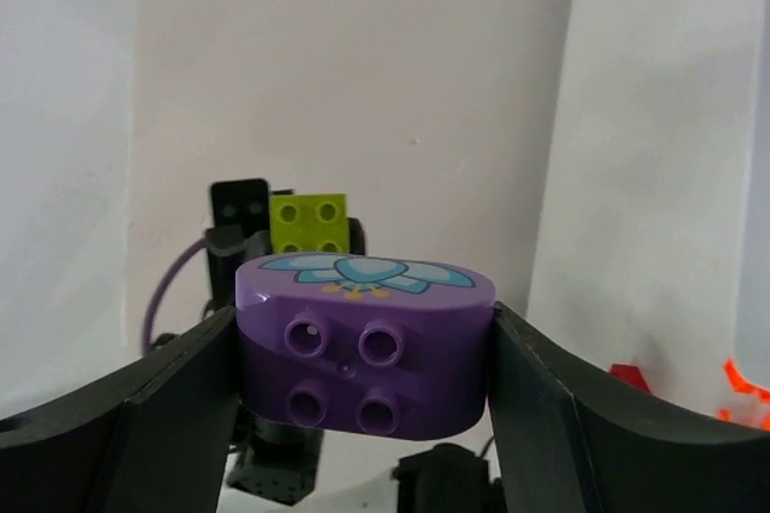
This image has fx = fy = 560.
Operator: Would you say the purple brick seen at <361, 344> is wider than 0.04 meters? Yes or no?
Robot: Yes
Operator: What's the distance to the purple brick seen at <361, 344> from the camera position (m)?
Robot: 0.113 meters
